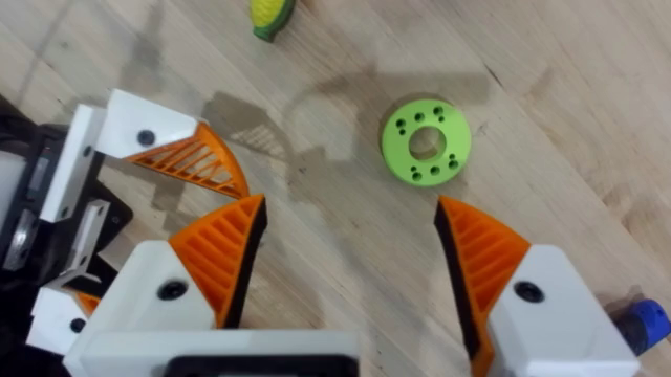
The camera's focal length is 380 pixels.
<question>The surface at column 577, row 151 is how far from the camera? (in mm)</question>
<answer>398 millimetres</answer>
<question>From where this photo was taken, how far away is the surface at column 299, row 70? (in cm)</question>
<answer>38 centimetres</answer>
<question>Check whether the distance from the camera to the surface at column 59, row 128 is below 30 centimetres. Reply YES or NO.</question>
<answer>YES</answer>
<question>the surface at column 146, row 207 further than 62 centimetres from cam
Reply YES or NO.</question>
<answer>NO</answer>
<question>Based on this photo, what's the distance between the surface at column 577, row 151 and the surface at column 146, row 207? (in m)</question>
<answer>0.47 metres</answer>
